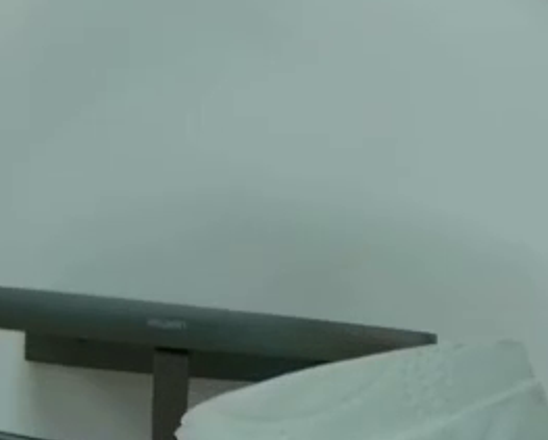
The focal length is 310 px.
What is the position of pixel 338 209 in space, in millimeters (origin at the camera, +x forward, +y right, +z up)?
(271, 53, 10)

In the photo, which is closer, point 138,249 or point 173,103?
point 138,249

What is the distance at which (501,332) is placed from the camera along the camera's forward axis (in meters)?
0.241

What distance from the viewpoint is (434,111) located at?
1.051 ft

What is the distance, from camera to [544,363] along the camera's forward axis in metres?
0.230

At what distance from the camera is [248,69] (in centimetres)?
31.3

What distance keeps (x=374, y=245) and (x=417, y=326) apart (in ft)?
0.266

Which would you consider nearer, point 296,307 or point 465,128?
point 296,307

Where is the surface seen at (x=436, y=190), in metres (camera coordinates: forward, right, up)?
(0.287, 0.150, 0.036)

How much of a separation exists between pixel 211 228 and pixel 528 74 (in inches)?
19.22

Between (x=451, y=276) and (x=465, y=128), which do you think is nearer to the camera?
(x=451, y=276)

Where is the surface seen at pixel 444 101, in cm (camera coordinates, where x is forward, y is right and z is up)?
(32.8, 17.3, 14.3)

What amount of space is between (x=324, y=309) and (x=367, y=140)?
0.529ft

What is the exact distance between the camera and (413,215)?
275 millimetres

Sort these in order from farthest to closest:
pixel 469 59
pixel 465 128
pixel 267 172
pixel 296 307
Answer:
pixel 469 59
pixel 465 128
pixel 267 172
pixel 296 307

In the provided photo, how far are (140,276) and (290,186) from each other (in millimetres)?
133

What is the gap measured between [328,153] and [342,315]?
0.142 meters

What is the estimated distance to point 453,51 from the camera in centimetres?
36.5

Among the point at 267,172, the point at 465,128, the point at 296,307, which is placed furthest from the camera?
the point at 465,128

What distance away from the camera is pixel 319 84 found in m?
0.314

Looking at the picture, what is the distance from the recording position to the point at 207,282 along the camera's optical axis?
0.803 ft

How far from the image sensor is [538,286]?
262 millimetres

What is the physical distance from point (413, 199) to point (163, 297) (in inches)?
8.84
